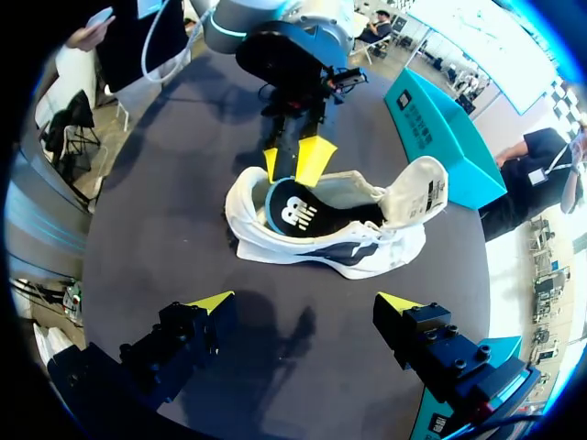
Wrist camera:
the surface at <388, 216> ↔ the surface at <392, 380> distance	281 millimeters
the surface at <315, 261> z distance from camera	264 millimeters
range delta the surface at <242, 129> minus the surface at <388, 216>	107 millimeters
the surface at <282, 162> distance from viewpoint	179 millimeters
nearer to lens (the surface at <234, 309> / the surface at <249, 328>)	the surface at <234, 309>
